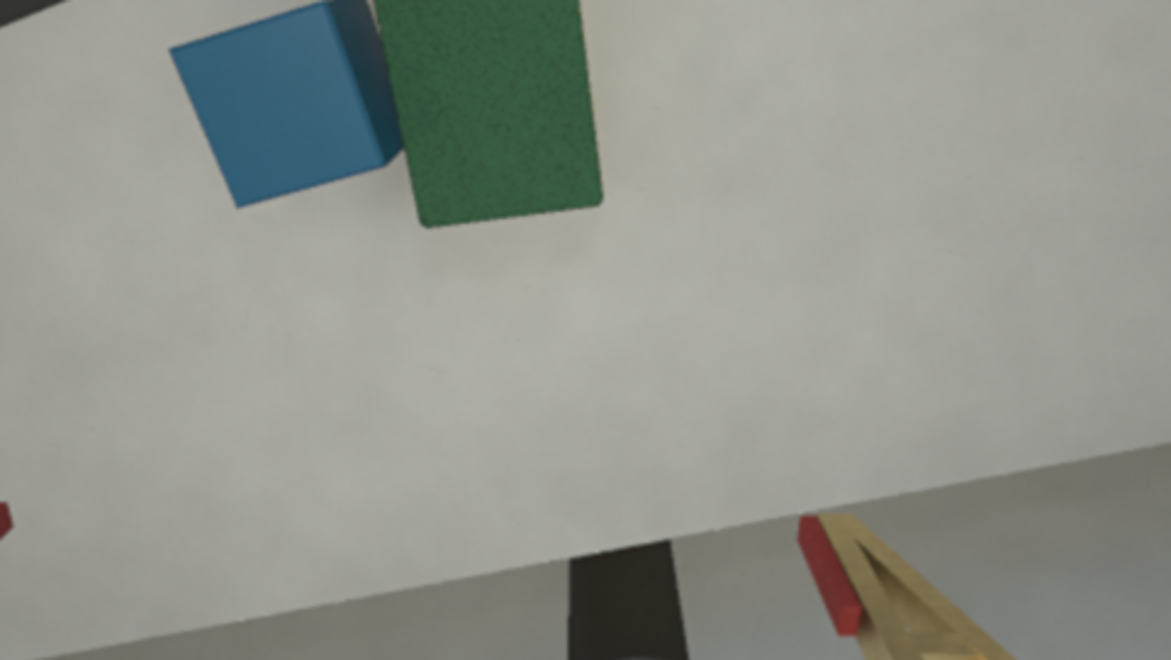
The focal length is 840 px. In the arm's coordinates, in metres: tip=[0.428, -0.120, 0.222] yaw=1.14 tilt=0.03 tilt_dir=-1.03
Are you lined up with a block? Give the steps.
Block: at (293, 98)
Spot straight below the gripper: (519, 165)
Error right in the image ≈ -0.076 m
Error up in the image ≈ 0.028 m
Image right, in the arm's axes = (cos(yaw), sin(yaw)) = (cos(1.14), sin(1.14)) = (0.418, 0.909)
Image up, in the arm's axes = (-sin(yaw), cos(yaw)) = (-0.909, 0.418)
Move = error right × image right + error up × image up = -0.076 × (0.418, 0.909) + 0.028 × (-0.909, 0.418) = (-0.057, -0.057) m
New position = tip + move = (0.428, -0.120) + (-0.057, -0.057) = (0.371, -0.177) m
Distance to move = √((-0.057)² + (-0.057)²) = 0.081 m
Lined up (within 0.02 m)? 0.081 ≥ 0.02, so no
